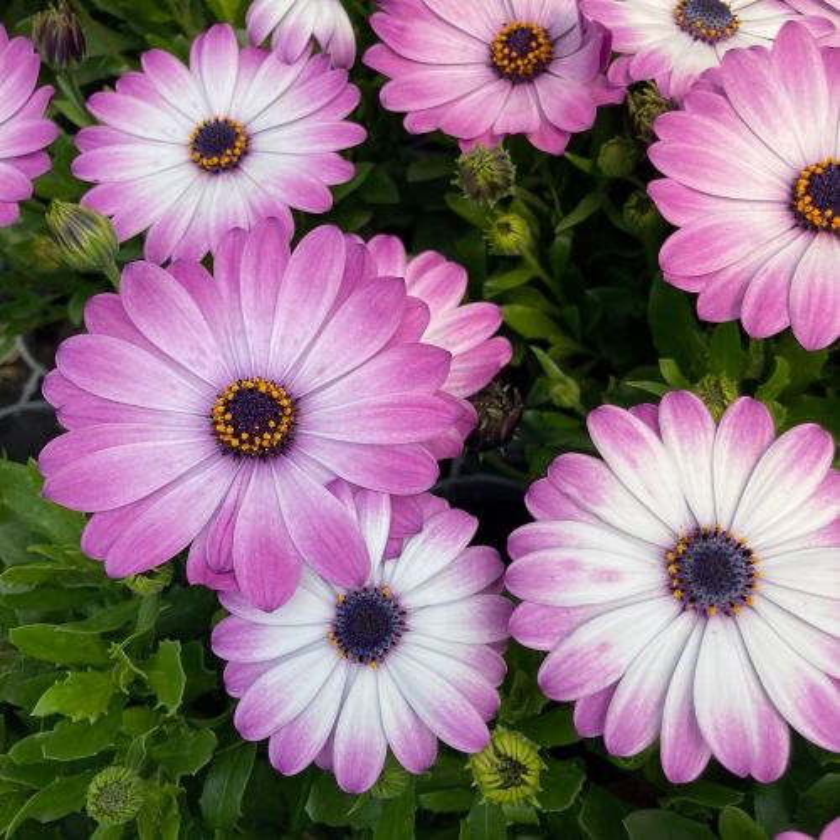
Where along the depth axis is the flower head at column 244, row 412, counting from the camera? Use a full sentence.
The depth of the flower head at column 244, row 412 is 25.5 centimeters.
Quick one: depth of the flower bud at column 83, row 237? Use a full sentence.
The distance from the camera to the flower bud at column 83, row 237 is 27.0 centimeters.
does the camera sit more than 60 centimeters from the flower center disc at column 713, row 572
Nope
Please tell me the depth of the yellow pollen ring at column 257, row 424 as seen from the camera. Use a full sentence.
The range from the camera to the yellow pollen ring at column 257, row 424 is 25.3 centimeters.
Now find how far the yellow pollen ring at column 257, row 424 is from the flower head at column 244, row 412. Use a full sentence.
A straight line from the flower head at column 244, row 412 to the yellow pollen ring at column 257, row 424 would be 0.3 centimeters long.
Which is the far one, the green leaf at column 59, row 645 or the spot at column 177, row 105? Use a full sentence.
Checking the green leaf at column 59, row 645 against the spot at column 177, row 105, the farther from the camera turns out to be the spot at column 177, row 105.
